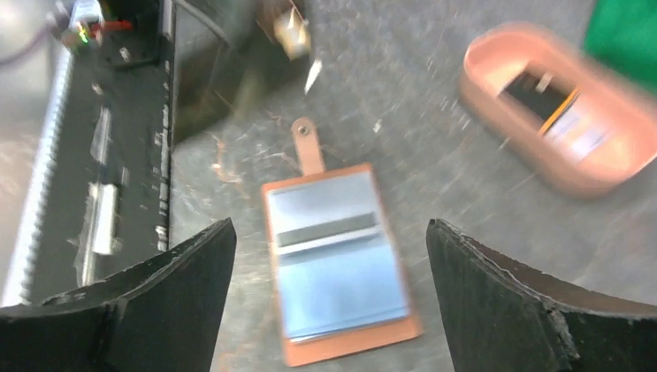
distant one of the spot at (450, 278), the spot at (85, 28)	spot at (85, 28)
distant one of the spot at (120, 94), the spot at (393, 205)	spot at (120, 94)
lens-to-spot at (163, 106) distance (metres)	0.420
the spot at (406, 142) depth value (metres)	0.392
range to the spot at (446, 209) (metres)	0.354
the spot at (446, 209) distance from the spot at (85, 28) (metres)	0.482
